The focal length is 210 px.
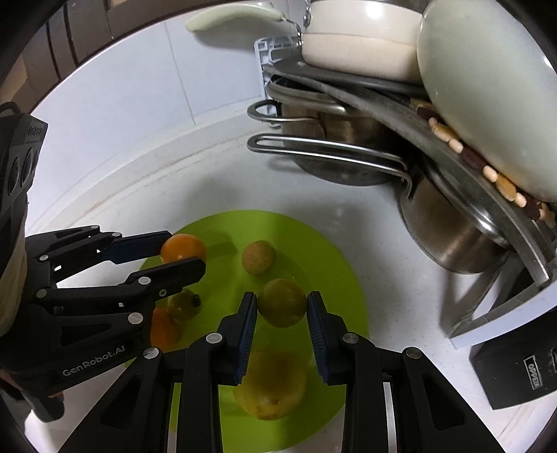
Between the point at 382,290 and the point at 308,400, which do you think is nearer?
the point at 308,400

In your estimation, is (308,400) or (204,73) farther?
(204,73)

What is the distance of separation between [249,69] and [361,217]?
0.930ft

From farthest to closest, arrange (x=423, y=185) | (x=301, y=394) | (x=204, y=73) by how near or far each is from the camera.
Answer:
1. (x=204, y=73)
2. (x=423, y=185)
3. (x=301, y=394)

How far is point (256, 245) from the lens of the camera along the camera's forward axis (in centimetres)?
17.8

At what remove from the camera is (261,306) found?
0.384 ft

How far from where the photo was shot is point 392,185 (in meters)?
0.247

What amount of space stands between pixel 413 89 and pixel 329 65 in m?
0.083

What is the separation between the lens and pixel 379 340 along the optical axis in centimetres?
15.0

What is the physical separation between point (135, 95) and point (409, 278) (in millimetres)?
427

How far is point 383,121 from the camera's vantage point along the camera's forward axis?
0.388 ft

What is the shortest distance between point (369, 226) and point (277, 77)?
20.5cm

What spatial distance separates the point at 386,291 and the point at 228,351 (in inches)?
6.04

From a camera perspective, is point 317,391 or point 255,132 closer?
point 317,391

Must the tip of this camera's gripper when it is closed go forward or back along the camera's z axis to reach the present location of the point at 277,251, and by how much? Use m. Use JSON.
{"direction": "forward", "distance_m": 0.065}

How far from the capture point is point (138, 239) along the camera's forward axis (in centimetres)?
12.9

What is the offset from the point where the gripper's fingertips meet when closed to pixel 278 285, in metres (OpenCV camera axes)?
(-0.003, -0.011, -0.011)

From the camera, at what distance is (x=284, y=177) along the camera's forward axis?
26.7 centimetres

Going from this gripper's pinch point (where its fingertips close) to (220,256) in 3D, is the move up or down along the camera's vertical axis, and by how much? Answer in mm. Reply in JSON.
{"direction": "up", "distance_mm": 20}

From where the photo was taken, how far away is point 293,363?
0.370 feet

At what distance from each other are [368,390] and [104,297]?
0.110 meters

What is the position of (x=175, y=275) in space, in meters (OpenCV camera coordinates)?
(-0.063, 0.021, 0.115)

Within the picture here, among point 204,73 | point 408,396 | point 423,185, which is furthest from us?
point 204,73

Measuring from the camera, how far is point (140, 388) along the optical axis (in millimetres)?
43

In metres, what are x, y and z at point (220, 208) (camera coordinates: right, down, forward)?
(-0.073, -0.038, 0.248)

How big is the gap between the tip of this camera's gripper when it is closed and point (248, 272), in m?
0.063

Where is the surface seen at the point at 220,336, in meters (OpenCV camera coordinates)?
(-0.024, 0.038, 0.076)
